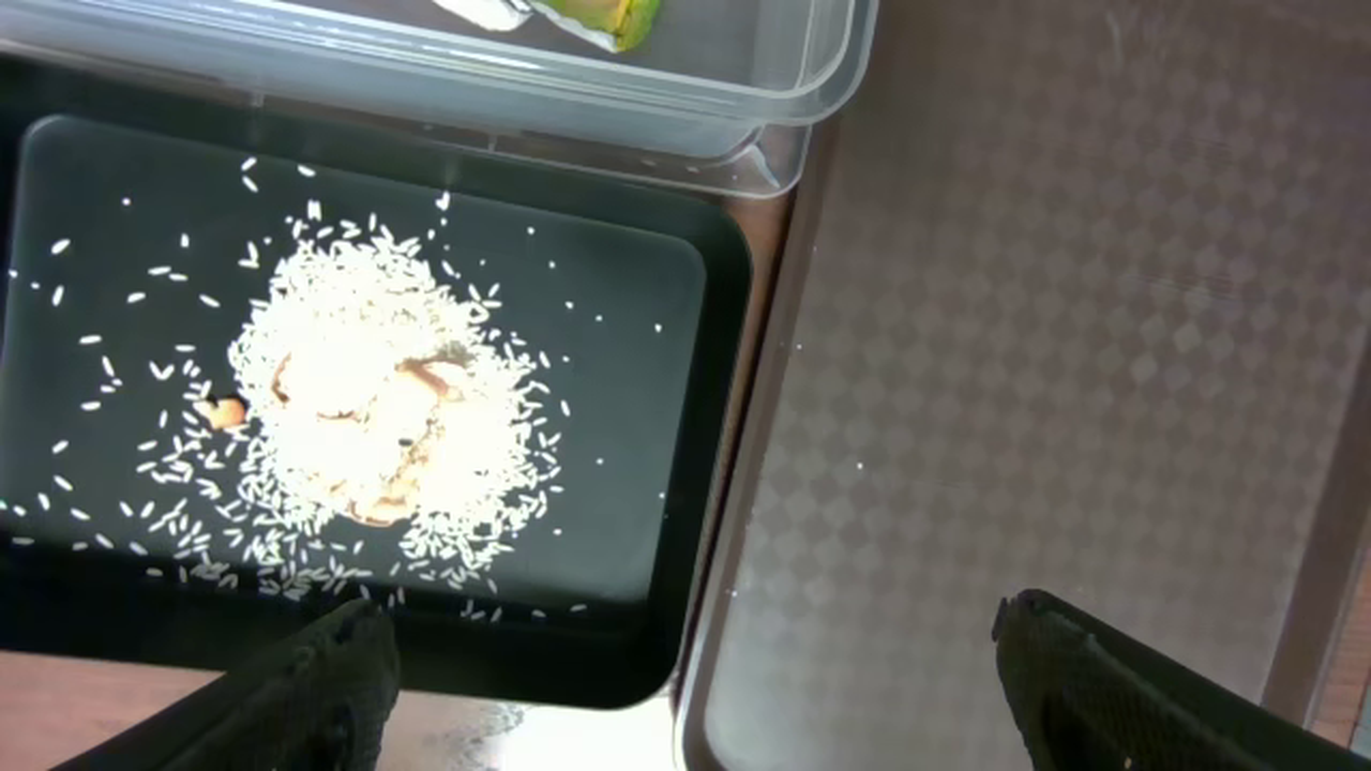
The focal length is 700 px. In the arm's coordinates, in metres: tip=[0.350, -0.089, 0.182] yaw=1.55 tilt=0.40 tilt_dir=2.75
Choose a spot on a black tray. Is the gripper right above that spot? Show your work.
Black tray: at (645, 245)
Where the gripper would land: (616, 431)
Gap right in the picture ~ 0.011 m
Gap up in the picture ~ 0.074 m
Picture right, in the arm's axes = (cos(yaw), sin(yaw)) = (cos(1.55), sin(1.55)) = (0.021, 1.000)
Picture up, in the arm's axes = (-sin(yaw), cos(yaw)) = (-1.000, 0.021)
Move = gap right * picture right + gap up * picture up = 0.011 * (0.021, 1.000) + 0.074 * (-1.000, 0.021) = (-0.074, 0.013) m
New position = tip + move = (0.350, -0.089) + (-0.074, 0.013) = (0.276, -0.076) m
Distance to move = sqrt((-0.074)**2 + 0.013**2) = 0.075 m
Lined up (within 0.02 m)? 0.075 >= 0.02, so no
